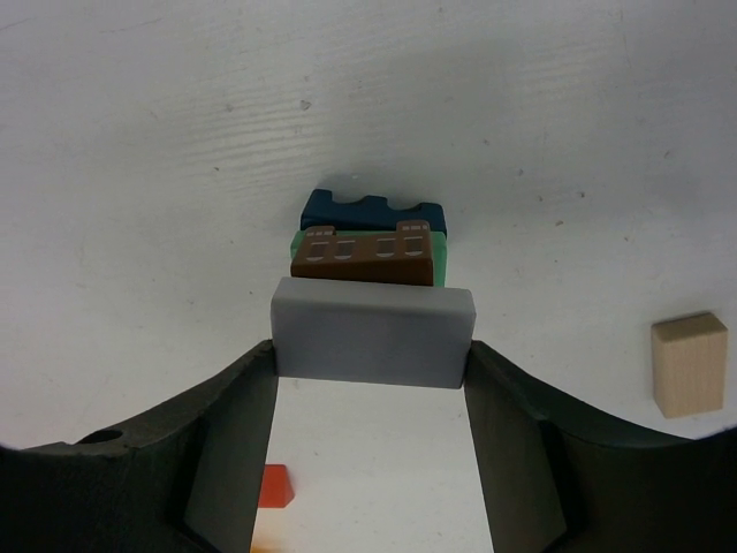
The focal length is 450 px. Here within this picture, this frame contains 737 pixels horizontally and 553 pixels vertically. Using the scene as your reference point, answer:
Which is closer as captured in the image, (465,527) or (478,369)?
(478,369)

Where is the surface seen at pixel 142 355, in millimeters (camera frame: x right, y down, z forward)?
(-137, 42, 261)

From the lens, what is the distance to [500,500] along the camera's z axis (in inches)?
4.04

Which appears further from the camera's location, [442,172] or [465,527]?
[465,527]

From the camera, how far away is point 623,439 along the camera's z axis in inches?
2.47

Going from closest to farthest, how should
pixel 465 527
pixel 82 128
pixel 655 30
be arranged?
pixel 655 30, pixel 82 128, pixel 465 527

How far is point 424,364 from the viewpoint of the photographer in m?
0.136

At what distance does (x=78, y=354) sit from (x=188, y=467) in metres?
0.239

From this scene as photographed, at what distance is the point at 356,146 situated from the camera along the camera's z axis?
0.628 feet

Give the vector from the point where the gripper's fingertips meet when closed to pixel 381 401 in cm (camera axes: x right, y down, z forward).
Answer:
(0.4, 5.4, 12.6)

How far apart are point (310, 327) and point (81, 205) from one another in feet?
0.499

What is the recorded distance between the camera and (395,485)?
32.2 cm

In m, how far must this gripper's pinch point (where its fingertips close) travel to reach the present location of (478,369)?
0.040

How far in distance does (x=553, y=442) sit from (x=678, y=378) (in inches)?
8.58

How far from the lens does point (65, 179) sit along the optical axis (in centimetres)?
20.3

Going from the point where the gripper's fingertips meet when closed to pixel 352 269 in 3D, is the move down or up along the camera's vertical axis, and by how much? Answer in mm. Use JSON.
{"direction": "up", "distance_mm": 22}

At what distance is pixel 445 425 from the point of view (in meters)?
0.287

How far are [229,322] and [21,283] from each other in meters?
0.111

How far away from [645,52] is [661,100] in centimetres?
2.1

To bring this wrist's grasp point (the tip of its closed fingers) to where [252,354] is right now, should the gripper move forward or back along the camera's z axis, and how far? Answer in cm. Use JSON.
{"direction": "back", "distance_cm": 2.3}

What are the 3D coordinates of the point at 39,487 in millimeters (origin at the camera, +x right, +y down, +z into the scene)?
(-35, 21, 46)

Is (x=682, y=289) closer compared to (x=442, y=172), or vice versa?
(x=442, y=172)

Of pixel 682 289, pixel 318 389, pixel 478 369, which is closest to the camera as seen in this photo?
pixel 478 369

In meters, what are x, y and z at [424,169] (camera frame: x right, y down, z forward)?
(0.020, -0.049, 0.196)

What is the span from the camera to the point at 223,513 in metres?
0.091

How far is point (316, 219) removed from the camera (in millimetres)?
181

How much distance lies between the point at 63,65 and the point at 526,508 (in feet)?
0.721
